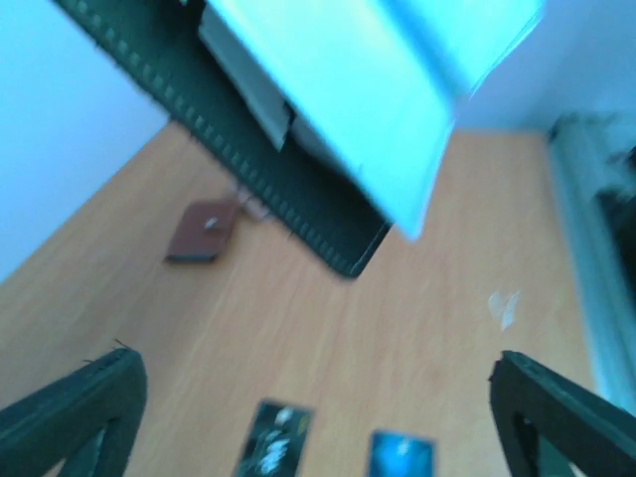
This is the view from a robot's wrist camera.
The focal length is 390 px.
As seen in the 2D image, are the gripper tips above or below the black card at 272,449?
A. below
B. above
B
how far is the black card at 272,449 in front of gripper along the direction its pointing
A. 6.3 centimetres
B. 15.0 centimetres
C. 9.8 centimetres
B
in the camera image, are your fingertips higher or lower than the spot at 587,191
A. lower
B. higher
A
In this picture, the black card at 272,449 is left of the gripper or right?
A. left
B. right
A
